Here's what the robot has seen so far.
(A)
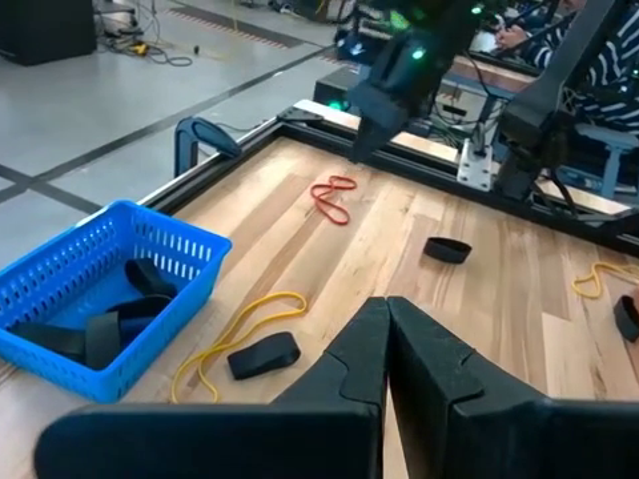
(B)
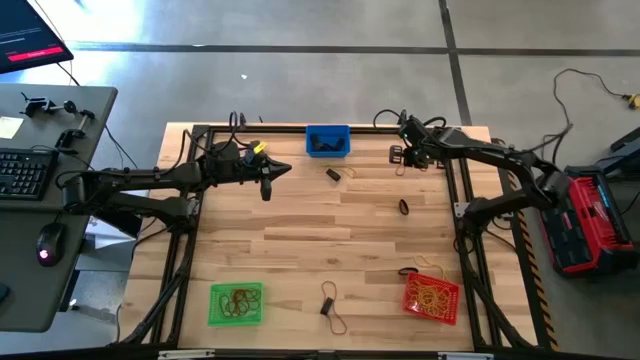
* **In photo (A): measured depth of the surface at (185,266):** 39 cm
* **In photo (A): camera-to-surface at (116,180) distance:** 208 cm
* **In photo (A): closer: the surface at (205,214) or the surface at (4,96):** The surface at (205,214)
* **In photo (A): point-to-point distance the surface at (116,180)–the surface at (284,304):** 195 cm
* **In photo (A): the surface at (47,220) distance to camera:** 178 cm
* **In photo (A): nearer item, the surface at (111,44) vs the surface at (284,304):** The surface at (284,304)
